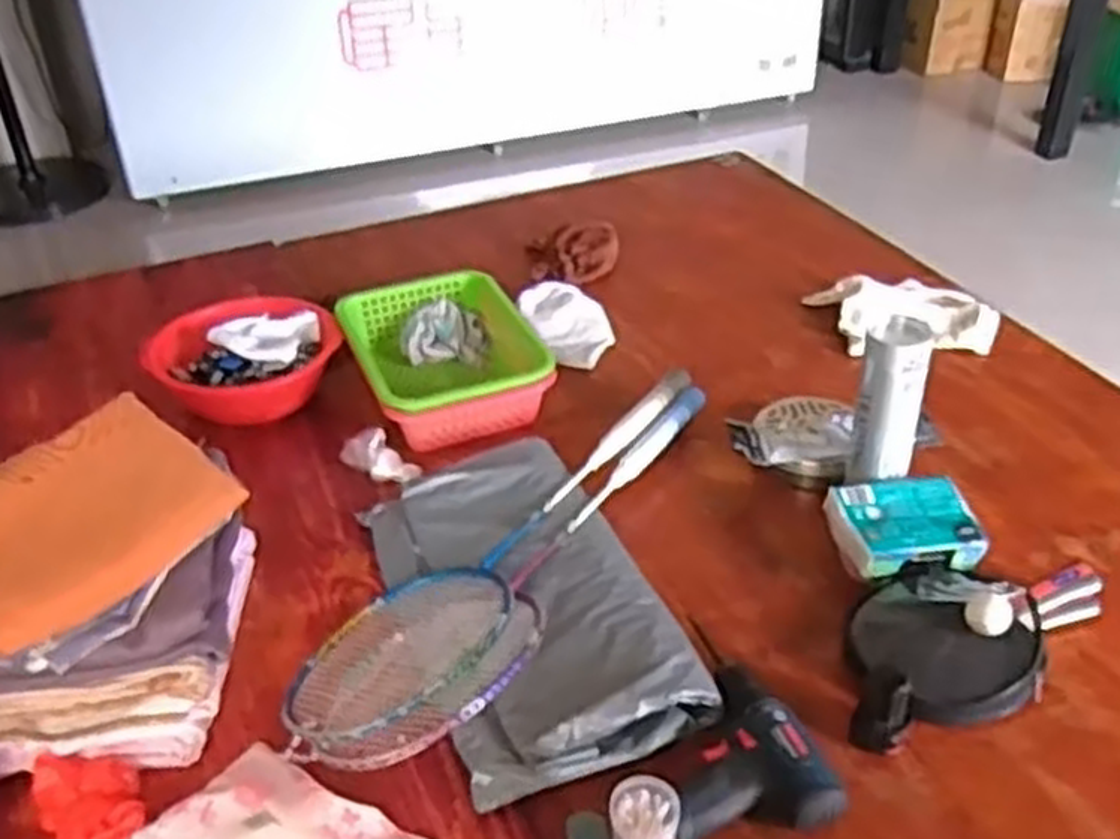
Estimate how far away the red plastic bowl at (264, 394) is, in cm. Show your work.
Opposite edges: (142, 345), (341, 345)
True size ≈ 26.3 cm
Size in pixels = 341 - 142 = 199 px
Focal length ≈ 1090 px
Distance from the camera = focal length * true size / size in pixels = 1090 * 26.3 / 199 = 144.1 cm
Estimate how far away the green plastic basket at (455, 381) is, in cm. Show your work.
Opposite edges: (357, 360), (524, 317)
True size ≈ 22.8 cm
Size in pixels = sqrt((524 - 357)^2 + (360 - 317)^2) = 172 px
Distance from the camera = focal length * true size / size in pixels = 1090 * 22.8 / 172 = 144.5 cm
